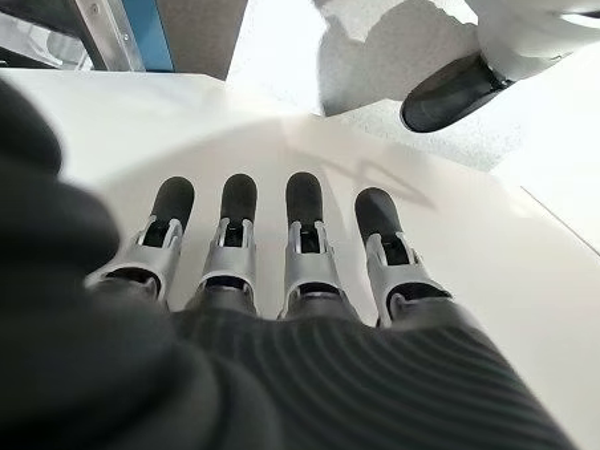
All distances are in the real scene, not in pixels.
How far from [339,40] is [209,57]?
0.20 meters

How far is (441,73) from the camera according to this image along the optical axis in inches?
20.10

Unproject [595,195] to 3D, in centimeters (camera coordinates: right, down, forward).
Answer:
(37.1, -3.9, 56.3)

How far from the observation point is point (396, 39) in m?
0.53

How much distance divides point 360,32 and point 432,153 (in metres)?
0.19

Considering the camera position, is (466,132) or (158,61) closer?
(158,61)

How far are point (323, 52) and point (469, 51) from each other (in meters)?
0.18

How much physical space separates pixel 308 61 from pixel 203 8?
175 mm

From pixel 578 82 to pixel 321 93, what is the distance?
0.30 metres

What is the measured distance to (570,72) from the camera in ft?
1.70

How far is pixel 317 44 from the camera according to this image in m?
0.55

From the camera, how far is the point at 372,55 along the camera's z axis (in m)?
0.54

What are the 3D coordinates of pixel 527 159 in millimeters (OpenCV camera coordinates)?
(292, -87, 562)

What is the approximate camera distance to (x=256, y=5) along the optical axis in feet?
1.79

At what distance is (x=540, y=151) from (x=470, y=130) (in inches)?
3.46

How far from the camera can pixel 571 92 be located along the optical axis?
0.53 meters

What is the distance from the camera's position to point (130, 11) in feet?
1.09

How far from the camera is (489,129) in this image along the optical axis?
1.819 ft

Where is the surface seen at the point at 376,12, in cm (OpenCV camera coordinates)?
(9.9, -27.9, 52.5)
